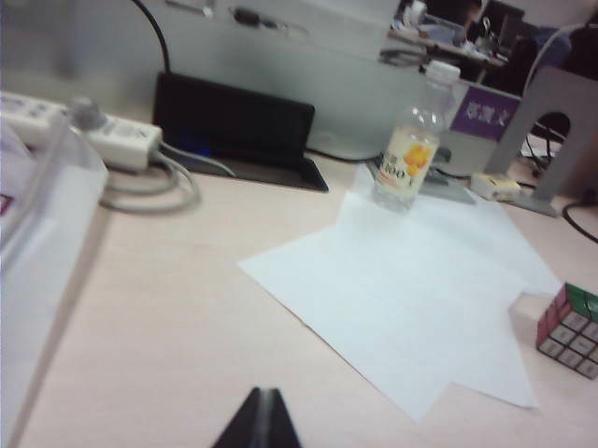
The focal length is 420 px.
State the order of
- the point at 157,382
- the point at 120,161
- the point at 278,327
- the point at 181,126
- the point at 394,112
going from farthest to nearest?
the point at 394,112 > the point at 181,126 > the point at 120,161 > the point at 278,327 > the point at 157,382

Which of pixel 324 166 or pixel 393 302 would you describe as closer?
pixel 393 302

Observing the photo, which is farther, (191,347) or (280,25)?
(280,25)

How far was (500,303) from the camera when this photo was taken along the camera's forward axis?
46.8cm

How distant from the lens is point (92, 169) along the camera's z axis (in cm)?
42.8

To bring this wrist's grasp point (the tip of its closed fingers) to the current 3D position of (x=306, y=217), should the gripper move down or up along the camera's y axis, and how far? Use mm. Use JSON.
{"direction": "up", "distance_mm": 47}

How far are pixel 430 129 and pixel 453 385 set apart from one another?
338 mm

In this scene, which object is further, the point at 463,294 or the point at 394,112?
the point at 394,112

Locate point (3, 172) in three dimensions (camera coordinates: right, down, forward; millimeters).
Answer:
(-260, -45, 365)

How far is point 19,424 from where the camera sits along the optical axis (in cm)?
23.7

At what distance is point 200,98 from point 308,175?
0.19 meters

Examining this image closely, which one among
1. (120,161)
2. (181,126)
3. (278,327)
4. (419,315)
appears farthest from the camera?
(181,126)

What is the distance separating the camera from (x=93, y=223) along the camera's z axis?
1.314 feet

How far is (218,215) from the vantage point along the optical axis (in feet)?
1.54

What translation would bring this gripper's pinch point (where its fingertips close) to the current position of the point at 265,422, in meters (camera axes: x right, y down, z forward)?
(0.001, 0.003, -0.006)

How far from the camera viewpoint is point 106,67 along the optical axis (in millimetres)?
592

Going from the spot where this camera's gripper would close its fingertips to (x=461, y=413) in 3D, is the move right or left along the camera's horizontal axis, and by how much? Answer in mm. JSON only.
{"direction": "right", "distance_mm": 128}

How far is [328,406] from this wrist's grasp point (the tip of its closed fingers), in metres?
0.23

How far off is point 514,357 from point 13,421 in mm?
391

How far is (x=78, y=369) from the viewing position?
0.28 m

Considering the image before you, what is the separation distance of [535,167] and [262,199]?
0.75 metres

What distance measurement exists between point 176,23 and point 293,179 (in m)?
0.26

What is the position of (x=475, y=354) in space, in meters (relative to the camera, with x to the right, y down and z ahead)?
(0.153, 0.118, 0.389)

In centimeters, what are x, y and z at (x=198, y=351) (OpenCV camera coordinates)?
(-7.9, 9.2, 31.1)

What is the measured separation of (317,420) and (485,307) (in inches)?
9.83

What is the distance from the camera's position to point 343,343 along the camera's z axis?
1.164 ft

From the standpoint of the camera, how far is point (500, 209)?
0.71 m
